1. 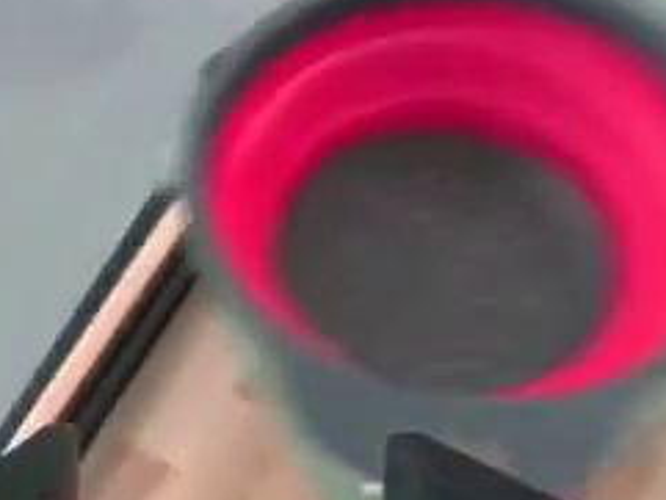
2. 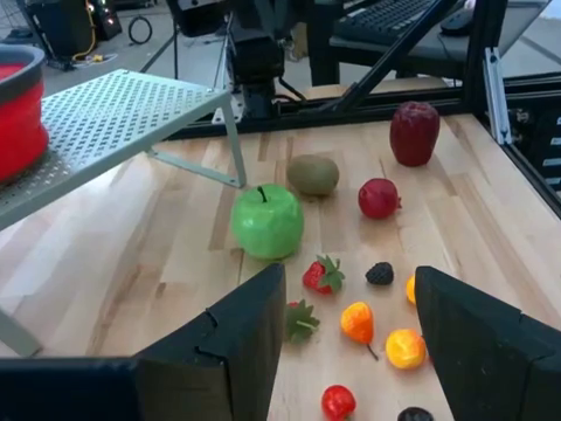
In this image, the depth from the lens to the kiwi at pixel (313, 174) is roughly 47cm.
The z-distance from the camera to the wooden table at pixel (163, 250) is 45cm.
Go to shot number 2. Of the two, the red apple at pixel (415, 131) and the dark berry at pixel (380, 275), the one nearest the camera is the dark berry.
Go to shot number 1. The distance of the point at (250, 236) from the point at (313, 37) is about 9cm.
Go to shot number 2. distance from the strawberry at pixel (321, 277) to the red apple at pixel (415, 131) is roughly 25cm
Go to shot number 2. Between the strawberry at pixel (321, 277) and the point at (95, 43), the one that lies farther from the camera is the point at (95, 43).
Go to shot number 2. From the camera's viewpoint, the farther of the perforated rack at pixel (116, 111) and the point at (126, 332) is the perforated rack at pixel (116, 111).
